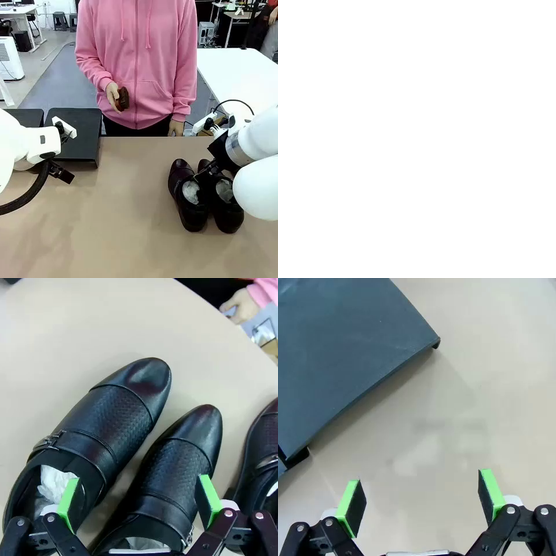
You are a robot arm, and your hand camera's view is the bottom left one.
The camera sees the surface at 204,504 at a depth of 11 cm.
From the camera's viewpoint, the closer of the surface at 120,333 and the surface at 216,449 is the surface at 216,449.
Of the pair the surface at 120,399 and the surface at 34,355, the one farther out is the surface at 34,355.
The actual distance between the surface at 65,387 and the surface at 34,355 is close to 7 cm.
The range from the camera to the surface at 159,294 is 31 cm.
The distance between the lens and the surface at 65,387 is 26 cm.
